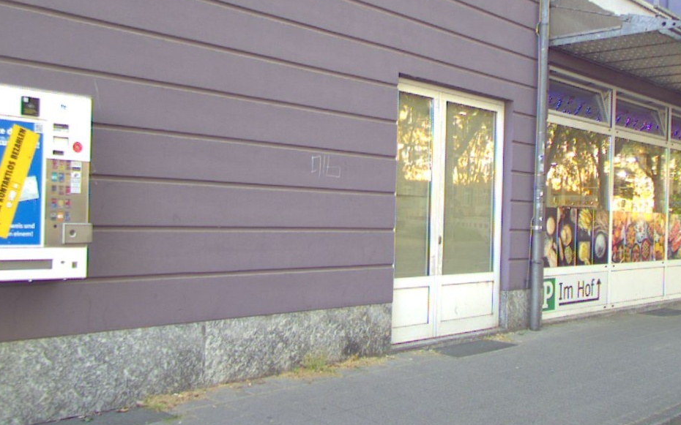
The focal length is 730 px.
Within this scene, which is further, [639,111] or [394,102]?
[639,111]

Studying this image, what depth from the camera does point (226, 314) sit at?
5217 millimetres

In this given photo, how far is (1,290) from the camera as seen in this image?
407cm

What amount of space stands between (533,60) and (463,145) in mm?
1435

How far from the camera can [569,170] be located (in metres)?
28.7

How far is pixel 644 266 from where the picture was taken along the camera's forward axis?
10731 millimetres

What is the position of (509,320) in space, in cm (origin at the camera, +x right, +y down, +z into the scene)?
(183, 113, 800)

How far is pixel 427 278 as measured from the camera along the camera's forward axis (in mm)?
7118

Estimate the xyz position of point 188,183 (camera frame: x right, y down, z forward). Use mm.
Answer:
(-1049, -196, 4971)

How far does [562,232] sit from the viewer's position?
897 centimetres

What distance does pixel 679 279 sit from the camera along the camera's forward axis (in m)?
11.7

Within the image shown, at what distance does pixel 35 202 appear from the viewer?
3.95m

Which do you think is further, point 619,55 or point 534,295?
point 619,55

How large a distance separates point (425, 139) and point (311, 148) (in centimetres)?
166

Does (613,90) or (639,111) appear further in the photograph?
(639,111)

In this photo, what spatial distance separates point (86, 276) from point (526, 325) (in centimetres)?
523

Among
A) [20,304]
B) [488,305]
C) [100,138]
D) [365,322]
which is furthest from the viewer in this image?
[488,305]

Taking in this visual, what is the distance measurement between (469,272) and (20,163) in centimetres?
491

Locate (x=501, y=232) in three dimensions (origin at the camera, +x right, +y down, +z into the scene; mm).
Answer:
(1759, 219, 8054)

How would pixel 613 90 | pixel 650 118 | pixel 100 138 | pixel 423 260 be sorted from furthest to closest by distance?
pixel 650 118 > pixel 613 90 > pixel 423 260 > pixel 100 138

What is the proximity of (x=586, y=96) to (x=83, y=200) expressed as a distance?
28.5 feet

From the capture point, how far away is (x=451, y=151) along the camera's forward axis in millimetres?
7462

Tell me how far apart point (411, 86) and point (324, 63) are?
1.26 metres
